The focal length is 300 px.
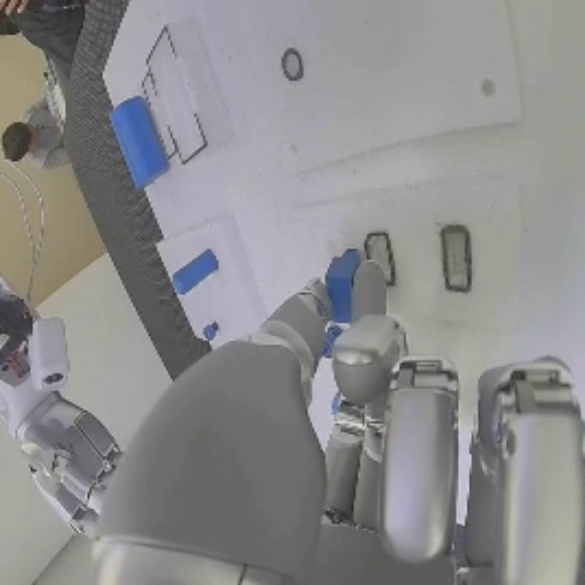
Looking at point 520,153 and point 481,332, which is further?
point 481,332

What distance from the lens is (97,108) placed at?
320 mm

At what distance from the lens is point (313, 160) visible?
0.463 ft

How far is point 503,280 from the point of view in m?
0.101

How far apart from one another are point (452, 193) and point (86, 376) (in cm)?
150.9

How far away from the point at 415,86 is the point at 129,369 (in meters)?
1.537

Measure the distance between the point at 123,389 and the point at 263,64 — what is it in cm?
149.9

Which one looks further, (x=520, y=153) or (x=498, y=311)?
(x=498, y=311)

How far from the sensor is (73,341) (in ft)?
3.708

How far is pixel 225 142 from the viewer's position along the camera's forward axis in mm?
178

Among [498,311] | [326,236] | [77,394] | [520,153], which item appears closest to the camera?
[520,153]

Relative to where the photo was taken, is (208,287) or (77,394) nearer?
(208,287)

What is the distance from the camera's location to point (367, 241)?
13.8 centimetres

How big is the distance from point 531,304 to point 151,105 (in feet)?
0.869

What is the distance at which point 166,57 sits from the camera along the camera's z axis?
15.8 centimetres

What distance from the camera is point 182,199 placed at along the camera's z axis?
25.1cm

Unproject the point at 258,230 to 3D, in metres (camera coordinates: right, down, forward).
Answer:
(-0.022, -0.033, 0.197)

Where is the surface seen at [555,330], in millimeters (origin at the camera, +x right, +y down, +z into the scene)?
(109, 8, 94)

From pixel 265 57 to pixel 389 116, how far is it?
0.069 m

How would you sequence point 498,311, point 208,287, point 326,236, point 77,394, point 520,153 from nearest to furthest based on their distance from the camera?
1. point 520,153
2. point 498,311
3. point 326,236
4. point 208,287
5. point 77,394

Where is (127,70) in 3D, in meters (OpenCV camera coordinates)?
(-0.147, -0.166, 0.224)

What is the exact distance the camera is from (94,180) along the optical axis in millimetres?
427

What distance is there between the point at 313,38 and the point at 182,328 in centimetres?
38.8
